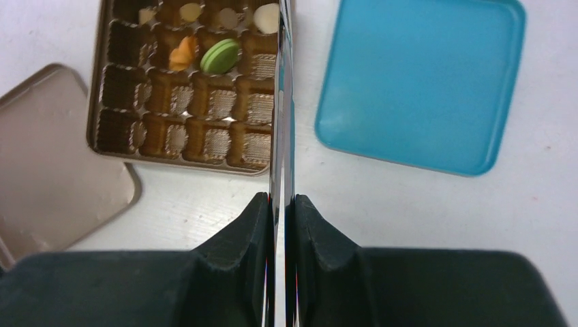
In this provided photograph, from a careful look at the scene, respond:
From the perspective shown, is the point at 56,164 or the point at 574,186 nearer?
the point at 574,186

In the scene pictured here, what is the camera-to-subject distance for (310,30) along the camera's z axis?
1.035ft

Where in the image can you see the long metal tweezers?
(281, 102)

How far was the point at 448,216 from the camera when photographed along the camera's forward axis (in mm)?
302

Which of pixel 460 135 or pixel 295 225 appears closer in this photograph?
pixel 295 225

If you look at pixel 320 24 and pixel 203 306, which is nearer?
pixel 203 306

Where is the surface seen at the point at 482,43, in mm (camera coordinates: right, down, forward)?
(202, -123, 301)

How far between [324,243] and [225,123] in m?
0.249

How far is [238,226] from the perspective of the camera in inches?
3.86

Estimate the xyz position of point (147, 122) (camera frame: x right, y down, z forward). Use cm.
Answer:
(-14.9, -4.4, 31.4)

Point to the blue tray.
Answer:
[422, 82]

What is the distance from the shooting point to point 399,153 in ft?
1.006

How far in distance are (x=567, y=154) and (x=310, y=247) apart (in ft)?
1.150

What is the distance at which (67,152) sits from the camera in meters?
0.334

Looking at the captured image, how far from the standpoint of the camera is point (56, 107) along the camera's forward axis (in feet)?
1.103

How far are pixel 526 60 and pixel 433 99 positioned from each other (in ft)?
0.331

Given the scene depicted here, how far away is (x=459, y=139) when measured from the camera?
302 millimetres

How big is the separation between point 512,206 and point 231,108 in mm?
305

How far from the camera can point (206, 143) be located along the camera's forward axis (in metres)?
0.316
